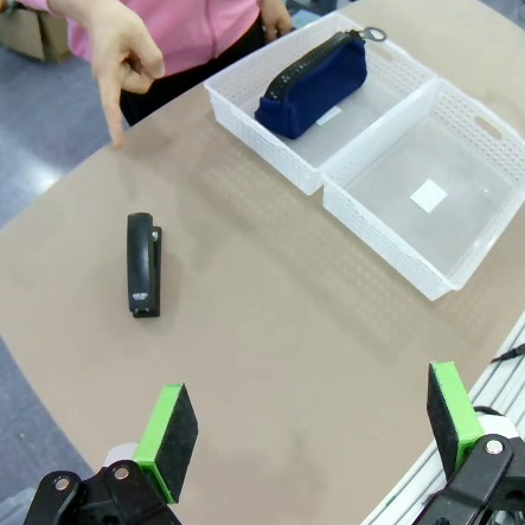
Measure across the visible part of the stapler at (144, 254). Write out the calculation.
Real size ≈ 12.0 cm
Edges: (144, 213), (144, 317)
Size in pixels = 317 - 213 = 104 px
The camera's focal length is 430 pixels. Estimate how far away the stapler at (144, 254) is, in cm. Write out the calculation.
Depth = focal length * real size / size in pixels = 430 * 12.0 / 104 = 49.6 cm
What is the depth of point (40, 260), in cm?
51.6
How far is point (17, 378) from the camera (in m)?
1.286
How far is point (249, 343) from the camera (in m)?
0.490
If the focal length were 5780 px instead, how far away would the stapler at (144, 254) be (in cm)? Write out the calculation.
Depth = focal length * real size / size in pixels = 5780 * 12.0 / 104 = 666.9 cm
